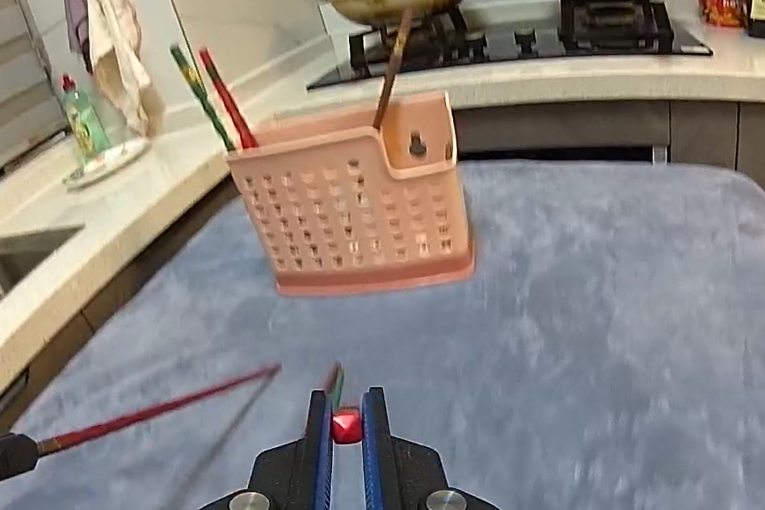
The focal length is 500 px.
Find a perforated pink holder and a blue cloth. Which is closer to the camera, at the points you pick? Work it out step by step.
Perforated pink holder: pixel (353, 209), depth ≈ 39.6 cm
Blue cloth: pixel (640, 366), depth ≈ 29.1 cm
Compare the depths: 29.1 < 39.6
Closer to the camera: blue cloth
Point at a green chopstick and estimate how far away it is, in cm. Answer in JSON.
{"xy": [182, 63], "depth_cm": 38.1}
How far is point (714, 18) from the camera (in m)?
0.756
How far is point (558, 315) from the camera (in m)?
0.353
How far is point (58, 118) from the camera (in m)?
1.058
